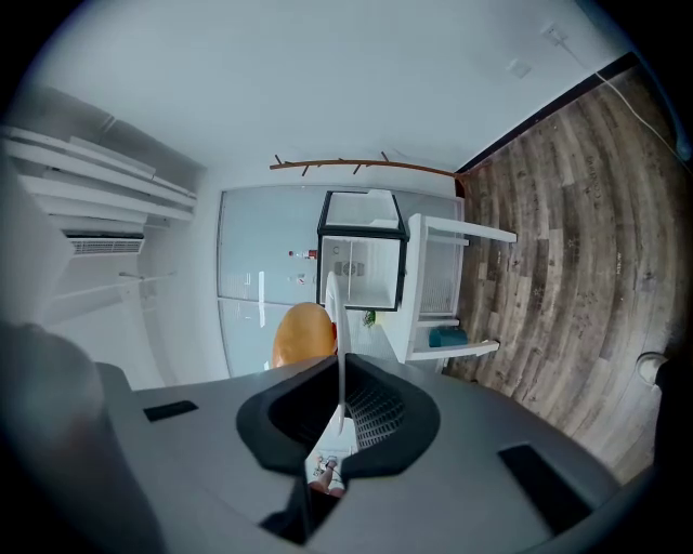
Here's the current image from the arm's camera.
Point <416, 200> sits 128.7 centimetres from the camera.
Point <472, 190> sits 111.9 centimetres from the camera.
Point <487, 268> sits 100.4 centimetres from the camera.
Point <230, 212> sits 130.2 centimetres from the camera.
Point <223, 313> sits 140.6 centimetres from the camera.
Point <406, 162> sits 123.8 centimetres from the camera.
